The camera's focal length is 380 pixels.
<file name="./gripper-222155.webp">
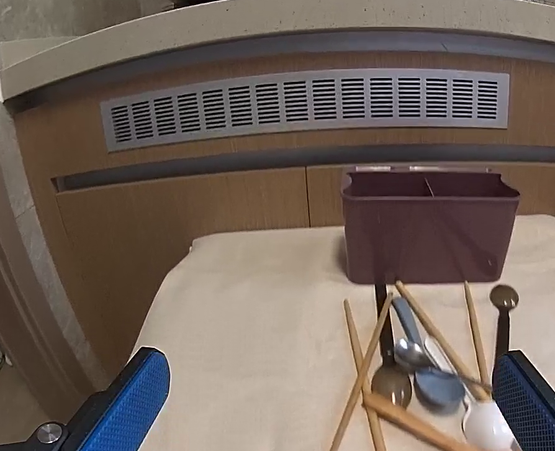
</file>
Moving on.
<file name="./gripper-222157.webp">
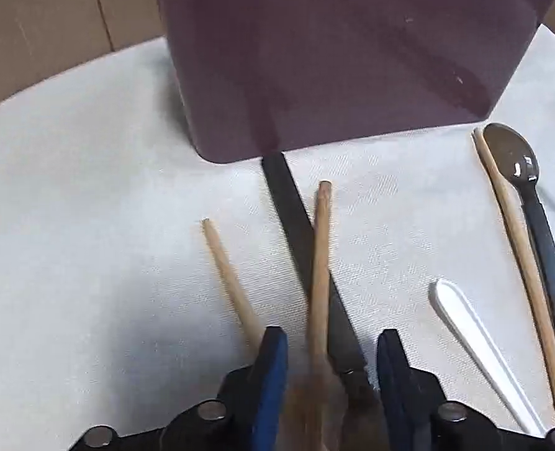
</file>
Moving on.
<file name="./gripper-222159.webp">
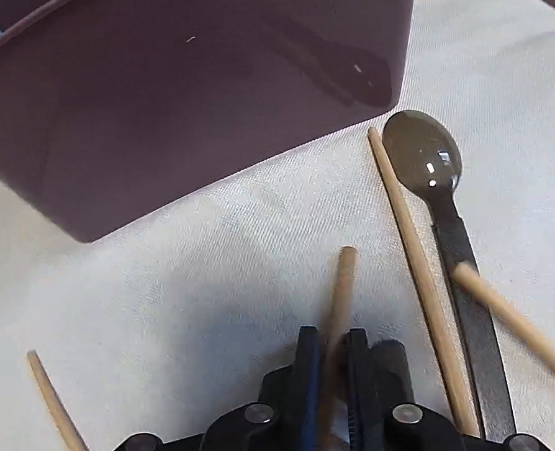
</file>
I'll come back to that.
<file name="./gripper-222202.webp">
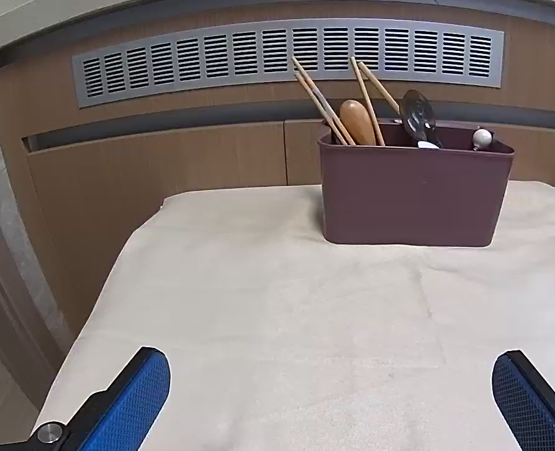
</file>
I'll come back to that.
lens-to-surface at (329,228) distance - 37.5 centimeters.
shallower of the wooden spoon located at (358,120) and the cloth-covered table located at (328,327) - The cloth-covered table.
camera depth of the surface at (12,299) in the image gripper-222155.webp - 54.5 centimeters.
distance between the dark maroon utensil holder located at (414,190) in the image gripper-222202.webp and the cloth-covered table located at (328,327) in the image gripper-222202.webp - 14.9 centimeters.
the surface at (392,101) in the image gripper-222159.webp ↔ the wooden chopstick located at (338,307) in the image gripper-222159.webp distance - 10.0 centimeters.
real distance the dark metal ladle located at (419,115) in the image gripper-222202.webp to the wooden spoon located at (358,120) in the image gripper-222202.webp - 6.3 centimeters.
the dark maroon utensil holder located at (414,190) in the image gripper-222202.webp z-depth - 33.3 centimeters.
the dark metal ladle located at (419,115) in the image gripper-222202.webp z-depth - 35.7 centimeters.
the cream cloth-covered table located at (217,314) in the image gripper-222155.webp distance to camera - 39.4 centimeters.
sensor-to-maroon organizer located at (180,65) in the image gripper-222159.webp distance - 11.4 centimeters.
